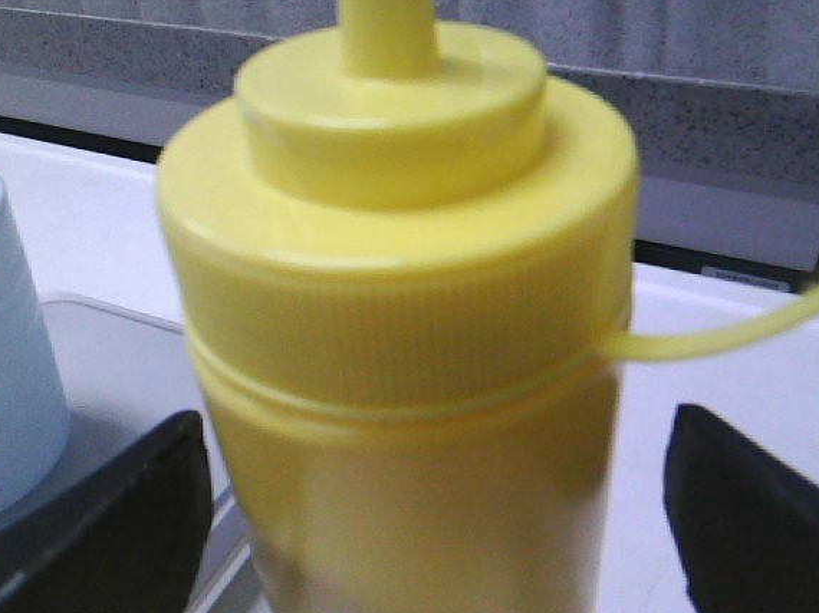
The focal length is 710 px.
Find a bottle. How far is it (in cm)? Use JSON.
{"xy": [398, 220], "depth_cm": 7.3}
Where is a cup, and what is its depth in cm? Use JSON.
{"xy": [25, 406], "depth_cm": 18.8}
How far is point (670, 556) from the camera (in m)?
0.221
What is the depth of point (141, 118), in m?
0.471
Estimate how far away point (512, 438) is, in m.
0.083
